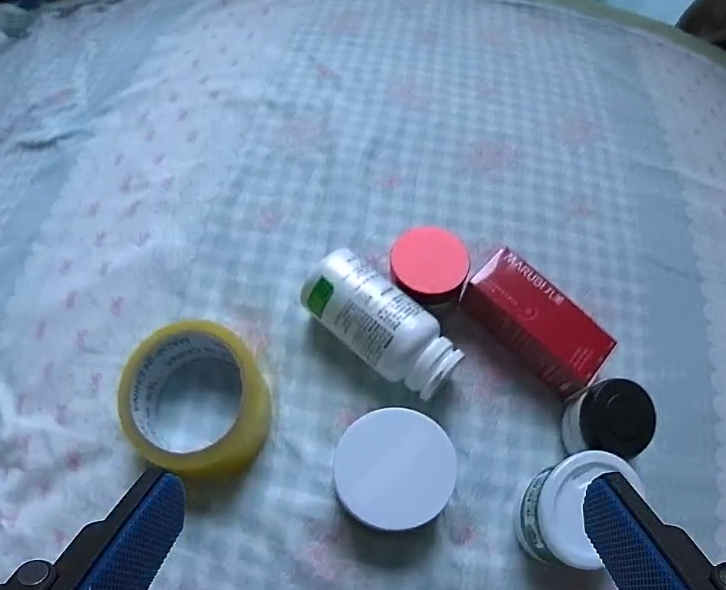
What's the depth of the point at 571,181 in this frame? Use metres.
0.405
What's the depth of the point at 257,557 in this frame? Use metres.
0.261
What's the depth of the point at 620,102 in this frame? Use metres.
0.467
